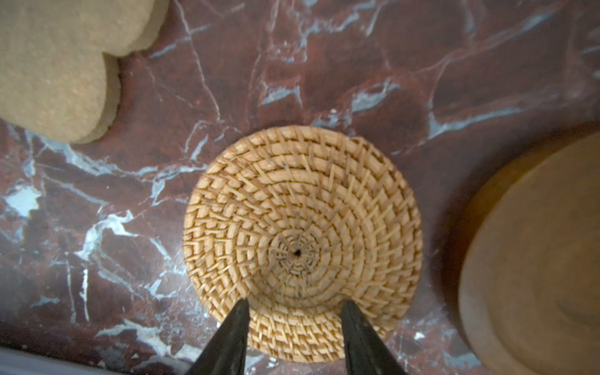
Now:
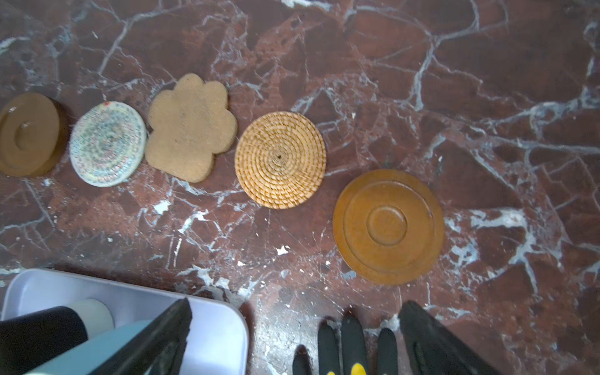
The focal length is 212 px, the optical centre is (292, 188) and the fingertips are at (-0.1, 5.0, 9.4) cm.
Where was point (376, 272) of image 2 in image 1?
out of view
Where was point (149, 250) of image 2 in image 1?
[28, 289]
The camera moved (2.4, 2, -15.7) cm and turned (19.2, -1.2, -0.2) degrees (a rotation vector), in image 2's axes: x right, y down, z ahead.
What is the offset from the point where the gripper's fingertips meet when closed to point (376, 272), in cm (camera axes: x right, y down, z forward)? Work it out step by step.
In image 1: out of view, so can't triangulate
Estimated depth ≈ 21.4 cm
Right of the camera ≈ 8.5 cm
Down from the camera ≈ 8.0 cm
From the fingertips = (right, down, depth) - fingertips = (8.5, 8.0, 21.4) - (-0.1, 5.0, 9.4) = (8.6, 3.0, 12.0) cm
Is that point where the fingertips would close? no
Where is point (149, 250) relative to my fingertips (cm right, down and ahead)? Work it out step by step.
In image 1: (28, 289)
Lens distortion: small
Without the rotation = (28, 289) rotated by (-19.2, 1.2, 0.2) degrees = (-28, 391)
Shift in x = -28 - 149 = -177 px
Pixels from centre = -28 - 292 = -320 px
Depth = (focal length · move right - pixels from centre · move ahead) / shift = (212 · 2.4 - (-320) · (-15.7)) / (-177) = (508.8 - 5024) / (-177) = -4515.2 / (-177) = 25.5 cm
Right of the camera ≈ -17.2 cm
Down from the camera ≈ 7.0 cm
From the fingertips = (right, down, depth) - fingertips = (-17.2, 7.0, 25.5) - (-0.1, 5.0, 9.4) = (-17.1, 2.0, 16.1) cm
Is that point where the fingertips would close? no
